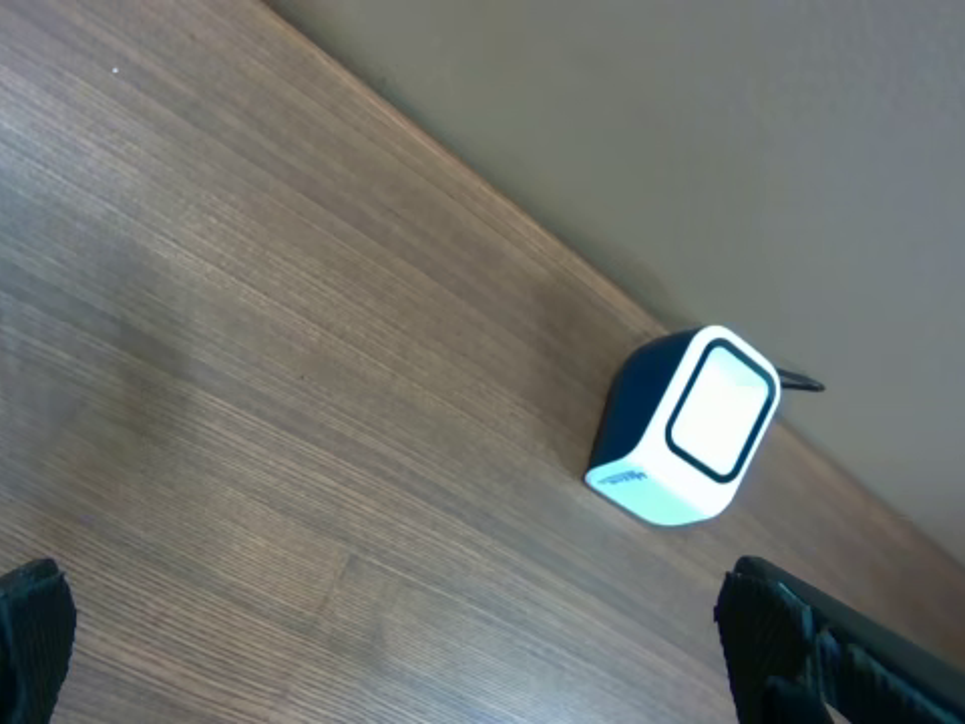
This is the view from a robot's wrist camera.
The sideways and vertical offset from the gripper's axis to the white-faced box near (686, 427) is 188 millimeters right and 152 millimeters down.
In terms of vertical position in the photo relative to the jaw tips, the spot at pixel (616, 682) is further down.
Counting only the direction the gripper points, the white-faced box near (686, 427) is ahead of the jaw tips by 293 millimeters.
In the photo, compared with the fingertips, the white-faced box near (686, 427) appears higher.
